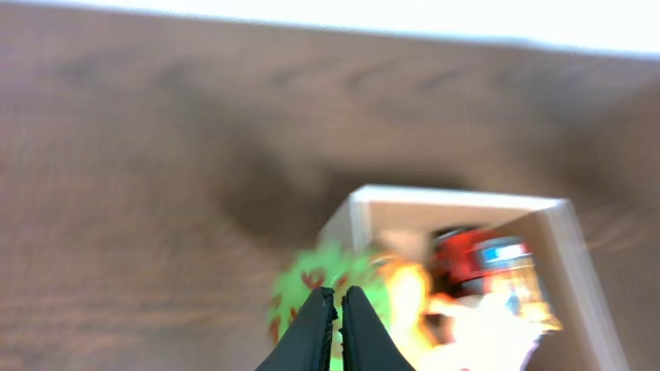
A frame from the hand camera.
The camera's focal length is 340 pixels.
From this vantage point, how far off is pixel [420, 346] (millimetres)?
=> Depth: 238 millimetres.
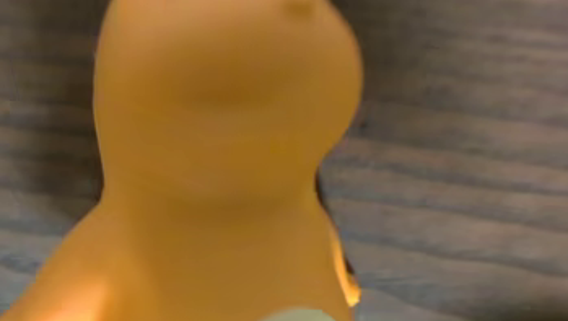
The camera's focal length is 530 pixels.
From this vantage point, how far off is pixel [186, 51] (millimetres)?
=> Depth: 103 millimetres.
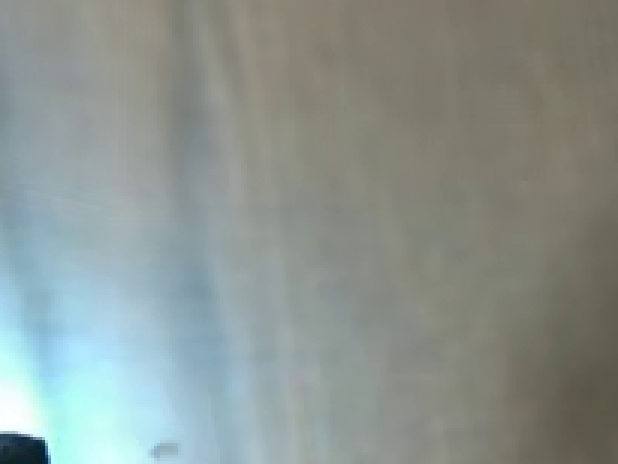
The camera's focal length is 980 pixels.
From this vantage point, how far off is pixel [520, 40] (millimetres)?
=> Depth: 285 millimetres.
